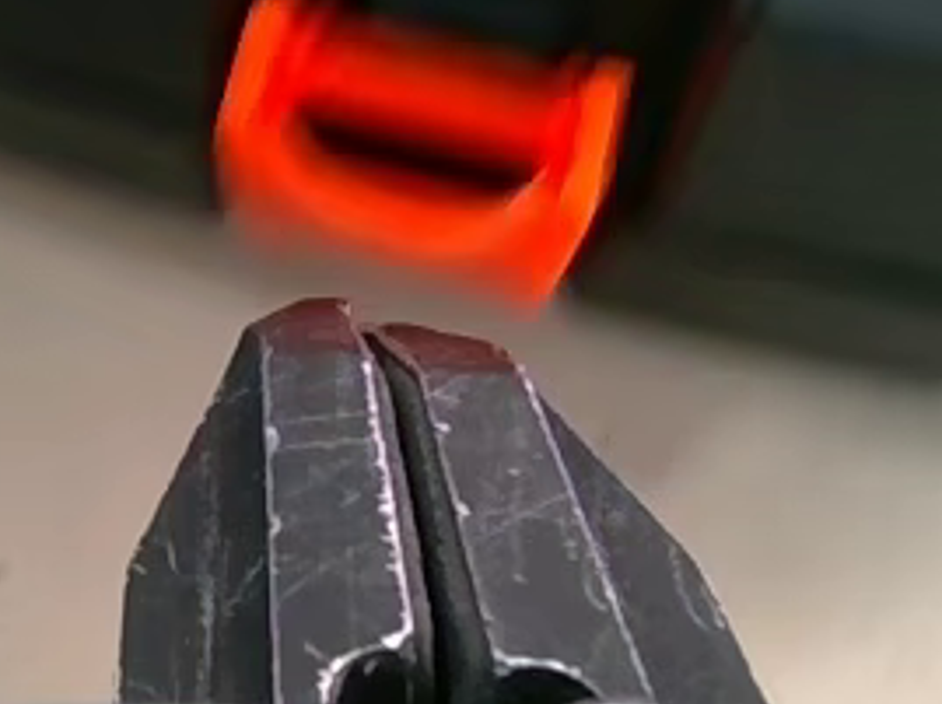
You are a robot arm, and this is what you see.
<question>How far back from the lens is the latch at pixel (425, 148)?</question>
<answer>About 11 centimetres.</answer>
